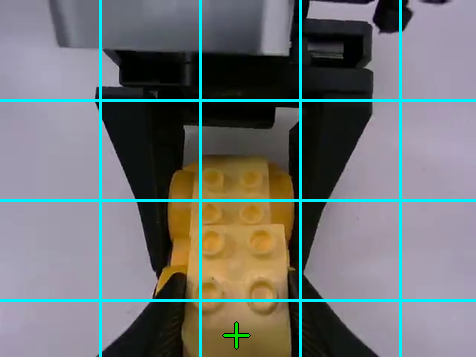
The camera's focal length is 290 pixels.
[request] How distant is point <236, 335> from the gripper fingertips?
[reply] 0.015 meters
